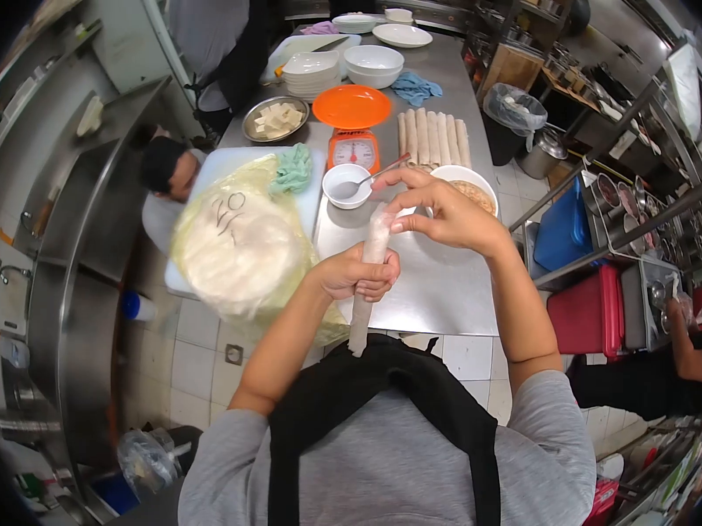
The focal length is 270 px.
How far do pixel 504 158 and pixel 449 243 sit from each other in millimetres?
1957

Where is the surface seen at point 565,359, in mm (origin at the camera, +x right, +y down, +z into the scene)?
(1321, 604, 1185)

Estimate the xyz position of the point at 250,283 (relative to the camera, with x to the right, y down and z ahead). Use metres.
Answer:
(-0.190, 0.039, 0.484)

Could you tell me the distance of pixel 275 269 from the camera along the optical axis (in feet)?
1.588

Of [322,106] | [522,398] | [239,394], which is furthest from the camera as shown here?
[322,106]

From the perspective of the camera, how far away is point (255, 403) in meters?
0.307

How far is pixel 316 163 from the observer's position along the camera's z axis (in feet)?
2.005

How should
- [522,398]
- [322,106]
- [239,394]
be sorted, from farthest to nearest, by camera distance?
[322,106] > [239,394] > [522,398]

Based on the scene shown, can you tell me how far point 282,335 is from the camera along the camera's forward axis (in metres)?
0.343

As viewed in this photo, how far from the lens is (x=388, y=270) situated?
0.949ft

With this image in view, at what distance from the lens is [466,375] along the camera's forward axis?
4.139 feet

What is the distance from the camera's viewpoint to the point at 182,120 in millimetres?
1193

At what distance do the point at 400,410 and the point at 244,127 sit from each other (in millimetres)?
758

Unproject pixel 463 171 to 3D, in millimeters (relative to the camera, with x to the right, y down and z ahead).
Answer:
(252, -208, 547)

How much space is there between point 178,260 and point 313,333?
38.0cm

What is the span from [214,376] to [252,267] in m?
1.174

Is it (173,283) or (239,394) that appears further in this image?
(173,283)

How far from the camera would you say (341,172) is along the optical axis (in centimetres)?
57.2

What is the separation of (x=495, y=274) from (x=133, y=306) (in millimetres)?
1627

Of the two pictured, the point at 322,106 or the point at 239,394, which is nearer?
the point at 239,394

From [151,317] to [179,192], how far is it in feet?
3.744

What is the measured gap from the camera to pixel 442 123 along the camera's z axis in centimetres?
63.1
